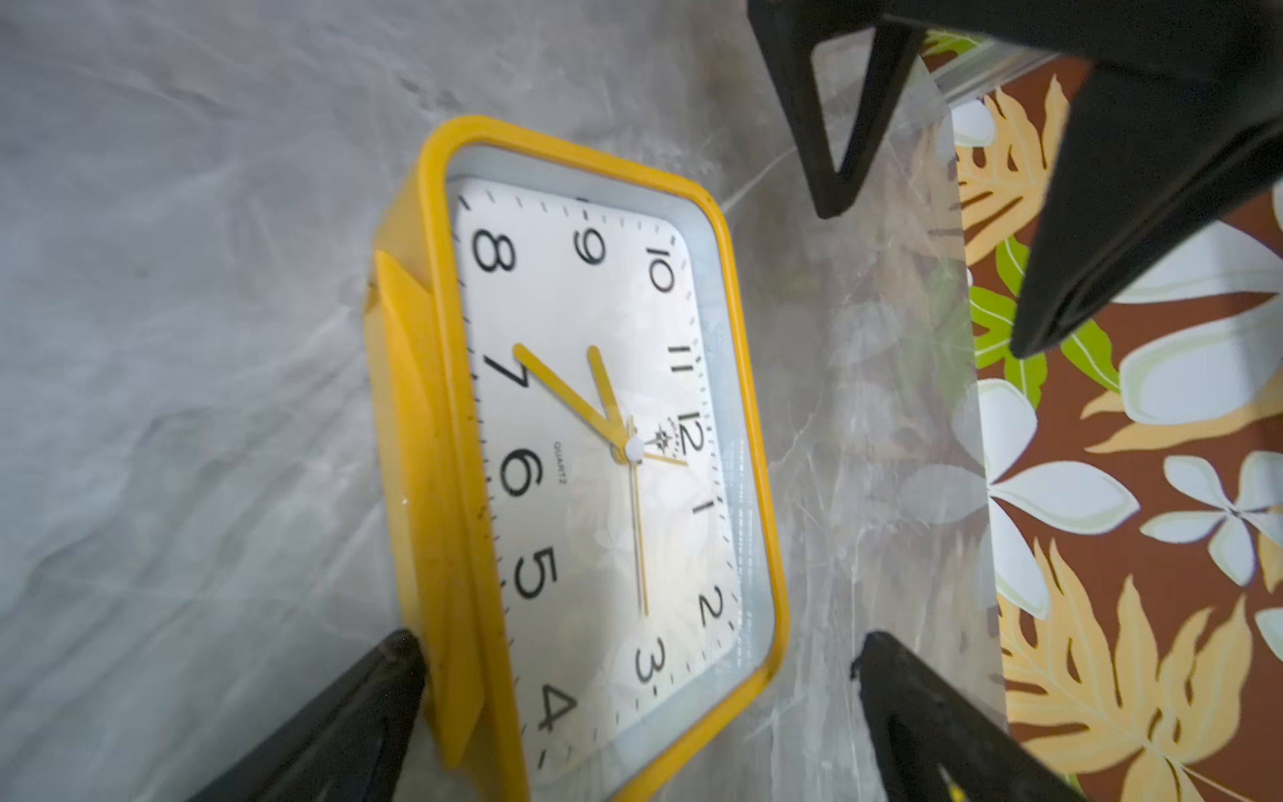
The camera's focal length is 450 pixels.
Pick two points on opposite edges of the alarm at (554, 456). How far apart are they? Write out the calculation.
Real span ≈ 11.0 cm
Edges: (383, 482), (760, 427)
Apparent span = sqrt((760 - 383)^2 + (482 - 427)^2) = 381 px
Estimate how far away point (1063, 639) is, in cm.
42.7
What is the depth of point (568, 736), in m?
0.101
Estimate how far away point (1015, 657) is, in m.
0.450
